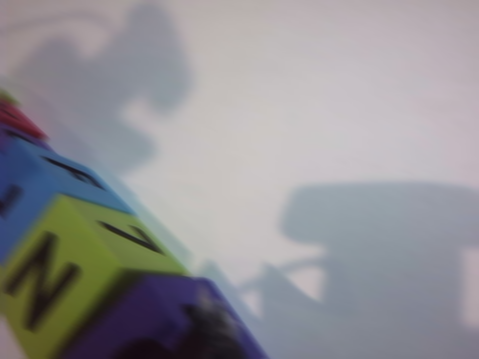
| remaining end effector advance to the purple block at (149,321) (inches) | 0.4 |
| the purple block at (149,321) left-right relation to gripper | left |
